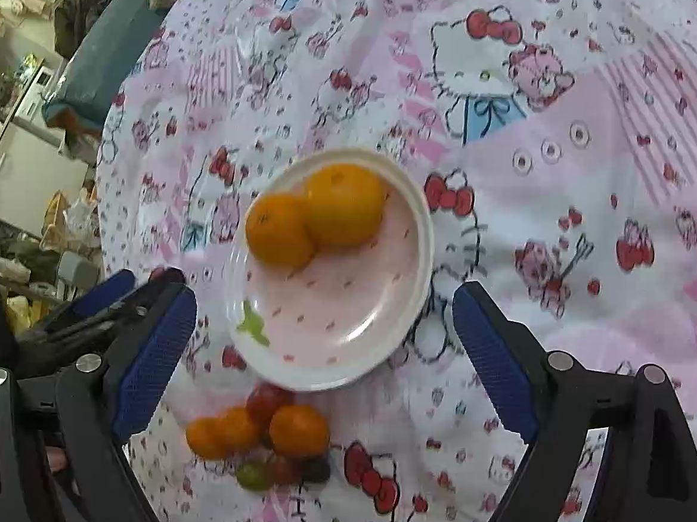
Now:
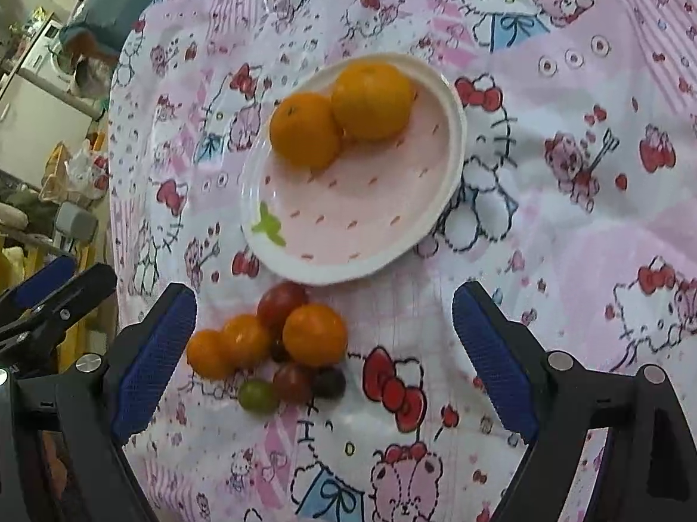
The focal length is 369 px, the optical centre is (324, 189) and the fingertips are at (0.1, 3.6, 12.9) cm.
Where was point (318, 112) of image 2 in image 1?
[290, 218]
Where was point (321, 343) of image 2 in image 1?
[305, 436]
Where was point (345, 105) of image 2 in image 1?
[315, 214]
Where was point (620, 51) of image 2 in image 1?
[601, 139]
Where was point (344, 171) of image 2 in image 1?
[320, 272]
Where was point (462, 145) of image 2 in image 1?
[430, 255]
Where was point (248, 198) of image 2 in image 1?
[231, 297]
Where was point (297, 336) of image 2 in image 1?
[282, 434]
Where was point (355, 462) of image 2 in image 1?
out of view
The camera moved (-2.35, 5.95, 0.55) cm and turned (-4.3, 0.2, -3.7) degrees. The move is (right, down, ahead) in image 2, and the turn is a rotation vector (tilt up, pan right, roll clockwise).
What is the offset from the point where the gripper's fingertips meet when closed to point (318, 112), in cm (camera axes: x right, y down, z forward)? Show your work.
Match in image 1: (290, 218)
Lens distortion: small
Without the rotation = (290, 218) rotated by (4.3, -0.2, 3.7) degrees = (288, 188)
Parallax in y = 188 - 112 = 76 px
Pixels from centre = 188 - 189 = -1 px
Depth = (focal length · move down - pixels from centre · move ahead) / parallax = (369 · 5.95 - (-1) · 0.55) / 76 = (2195.55 - (-0.55)) / 76 = 2196.1 / 76 = 28.9 cm
Right of the camera = (x - centre x) · depth / focal length = (318 - 324) · 28.9 / 369 = -0.5 cm
Down from the camera = (y - centre y) · depth / focal length = (112 - 189) · 28.9 / 369 = -6.0 cm
From the fingertips = (right, down, depth) - fingertips = (-0.5, -6.0, 28.9) - (0.1, 3.6, 12.9) = (-0.6, -9.6, 16.0) cm
Would the fingertips close on that exact spot? no
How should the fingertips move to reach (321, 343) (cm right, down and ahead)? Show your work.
Match in image 1: (305, 436)
Lens distortion: too large to triangulate
Estimated depth ≈ 21.8 cm
Right of the camera ≈ -0.2 cm
Down from the camera ≈ 9.7 cm
From the fingertips = (right, down, depth) - fingertips = (-0.2, 9.7, 21.8) - (0.1, 3.6, 12.9) = (-0.3, 6.1, 8.9) cm
Would the fingertips close on that exact spot? no
